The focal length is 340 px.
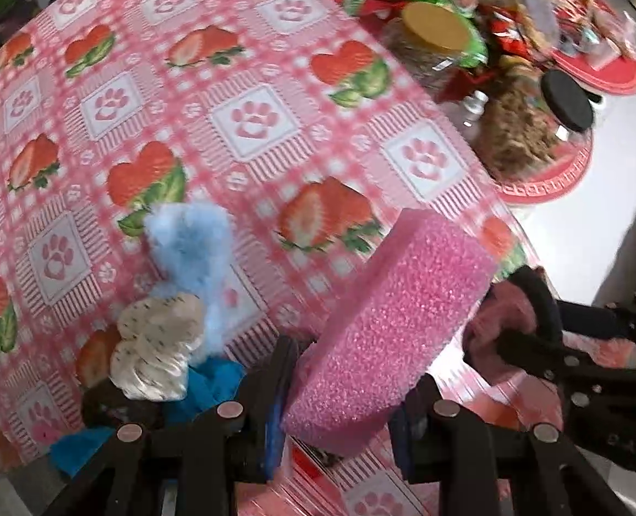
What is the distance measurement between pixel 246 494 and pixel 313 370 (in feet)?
0.29

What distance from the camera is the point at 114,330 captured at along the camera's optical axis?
0.27 metres

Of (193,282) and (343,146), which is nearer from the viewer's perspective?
(193,282)

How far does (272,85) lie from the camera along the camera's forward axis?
1.054ft

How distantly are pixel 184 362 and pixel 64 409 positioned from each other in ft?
0.64

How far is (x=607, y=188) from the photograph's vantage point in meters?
1.04

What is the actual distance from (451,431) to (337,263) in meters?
0.23

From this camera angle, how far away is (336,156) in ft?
1.03

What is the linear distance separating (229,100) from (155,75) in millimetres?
104

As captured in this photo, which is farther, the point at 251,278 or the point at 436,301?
the point at 251,278

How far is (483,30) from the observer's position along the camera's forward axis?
518mm

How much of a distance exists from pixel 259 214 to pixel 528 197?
1.723ft

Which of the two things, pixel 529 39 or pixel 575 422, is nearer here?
pixel 575 422

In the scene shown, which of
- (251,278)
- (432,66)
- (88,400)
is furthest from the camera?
(432,66)

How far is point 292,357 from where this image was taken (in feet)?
0.36

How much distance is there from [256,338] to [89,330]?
0.16 metres

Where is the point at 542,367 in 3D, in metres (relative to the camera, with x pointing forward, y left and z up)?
(0.123, -0.101, -0.050)

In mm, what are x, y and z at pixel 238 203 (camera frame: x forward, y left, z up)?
(297, 72, 49)

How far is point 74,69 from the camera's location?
0.30m

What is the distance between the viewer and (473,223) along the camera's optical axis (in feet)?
1.04

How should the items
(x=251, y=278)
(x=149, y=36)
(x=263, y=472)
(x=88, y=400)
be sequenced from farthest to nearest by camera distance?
(x=149, y=36) > (x=251, y=278) > (x=88, y=400) > (x=263, y=472)

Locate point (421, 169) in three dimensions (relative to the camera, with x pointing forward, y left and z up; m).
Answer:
(0.320, -0.103, 0.089)

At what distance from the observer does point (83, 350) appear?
257mm
